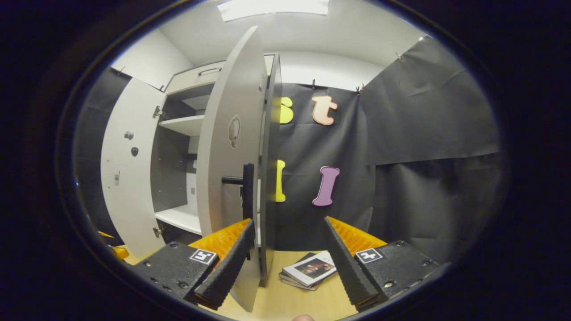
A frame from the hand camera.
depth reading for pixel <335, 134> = 0.934 m
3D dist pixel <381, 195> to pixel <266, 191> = 0.750 m
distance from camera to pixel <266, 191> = 0.370 m
